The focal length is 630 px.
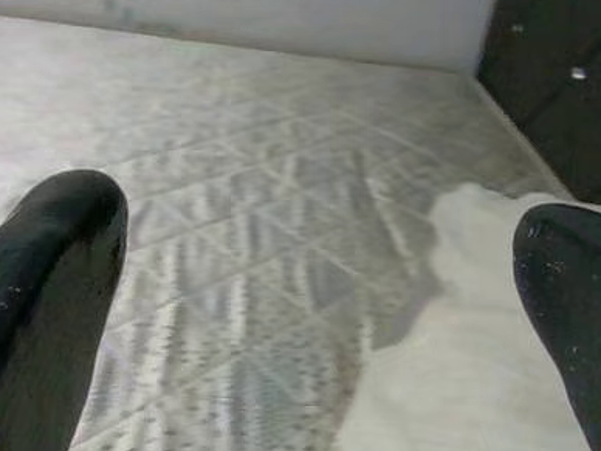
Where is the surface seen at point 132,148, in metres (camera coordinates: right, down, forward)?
(-0.249, -0.115, 0.917)

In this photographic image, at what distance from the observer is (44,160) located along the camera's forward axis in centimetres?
85.0

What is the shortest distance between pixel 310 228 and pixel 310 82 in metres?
0.512

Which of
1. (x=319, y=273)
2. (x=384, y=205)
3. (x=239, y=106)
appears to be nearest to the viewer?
(x=319, y=273)

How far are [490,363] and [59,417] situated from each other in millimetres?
408

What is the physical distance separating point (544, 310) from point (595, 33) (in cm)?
99.2

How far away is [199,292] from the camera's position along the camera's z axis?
0.682 m

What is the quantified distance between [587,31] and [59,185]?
3.434 ft

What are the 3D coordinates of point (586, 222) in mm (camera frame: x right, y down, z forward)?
(41, -1, 90)

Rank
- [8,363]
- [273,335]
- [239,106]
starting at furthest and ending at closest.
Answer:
1. [239,106]
2. [273,335]
3. [8,363]

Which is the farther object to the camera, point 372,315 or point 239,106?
point 239,106

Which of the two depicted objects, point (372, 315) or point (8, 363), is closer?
point (8, 363)

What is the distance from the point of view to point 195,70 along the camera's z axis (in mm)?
1207

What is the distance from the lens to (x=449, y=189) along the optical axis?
965 mm

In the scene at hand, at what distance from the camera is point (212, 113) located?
1.057m

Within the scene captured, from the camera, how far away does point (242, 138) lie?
996 millimetres

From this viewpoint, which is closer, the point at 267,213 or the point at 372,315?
the point at 372,315

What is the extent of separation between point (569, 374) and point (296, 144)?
931 mm

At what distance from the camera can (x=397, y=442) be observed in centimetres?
41.3

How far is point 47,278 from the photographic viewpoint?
71 mm

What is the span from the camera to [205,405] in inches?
22.14

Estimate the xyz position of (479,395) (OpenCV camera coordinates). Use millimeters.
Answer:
(117, 111, 427)

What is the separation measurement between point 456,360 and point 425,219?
1.437 ft
